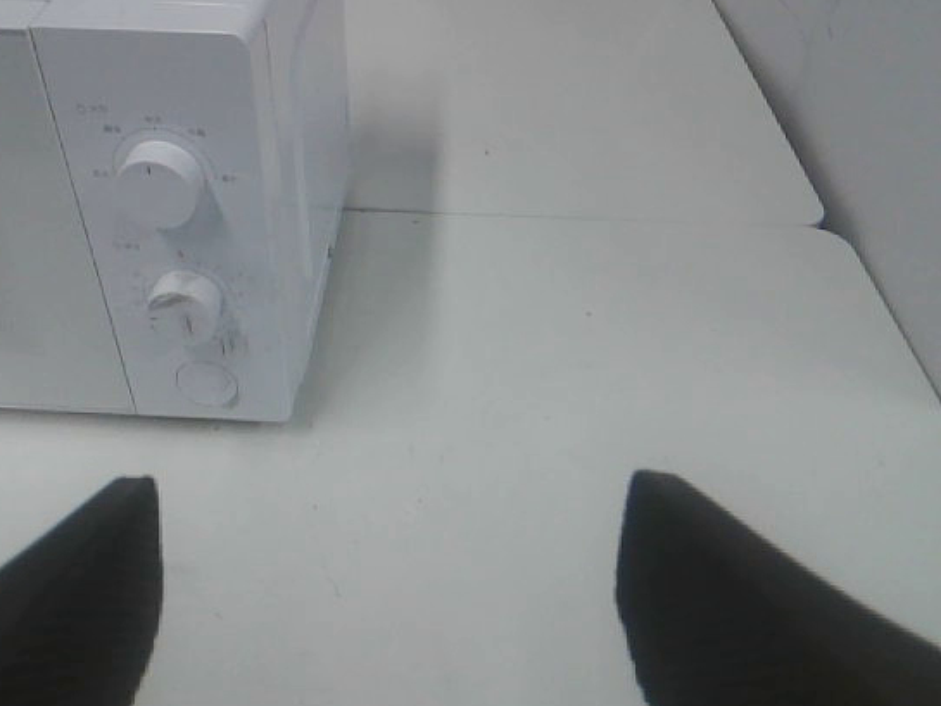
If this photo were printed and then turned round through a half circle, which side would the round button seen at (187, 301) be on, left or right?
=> right
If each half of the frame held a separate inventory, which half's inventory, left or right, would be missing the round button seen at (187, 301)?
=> right
